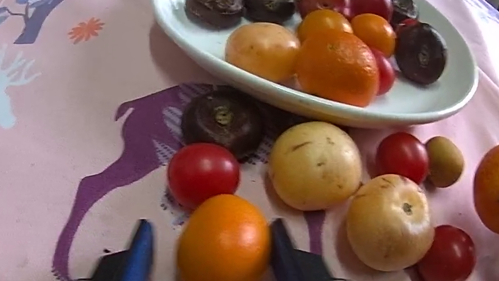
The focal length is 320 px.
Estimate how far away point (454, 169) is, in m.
0.134
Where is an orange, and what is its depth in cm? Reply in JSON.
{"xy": [224, 247], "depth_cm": 9.9}
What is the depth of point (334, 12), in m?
0.174
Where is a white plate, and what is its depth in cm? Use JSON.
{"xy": [407, 105], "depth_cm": 17.5}
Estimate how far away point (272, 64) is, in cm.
16.0
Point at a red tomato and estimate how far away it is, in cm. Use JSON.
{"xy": [201, 170], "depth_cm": 12.8}
